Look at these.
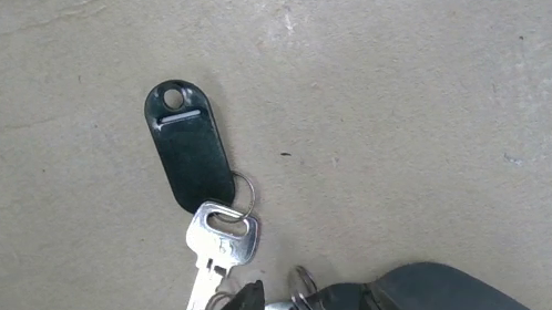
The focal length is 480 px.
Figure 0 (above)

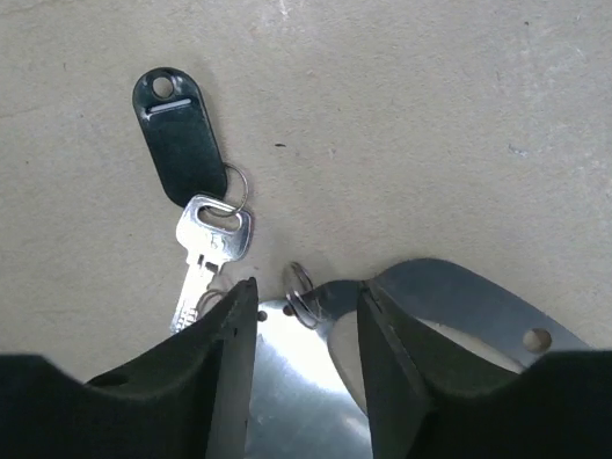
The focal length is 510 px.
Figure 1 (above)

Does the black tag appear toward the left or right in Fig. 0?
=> left
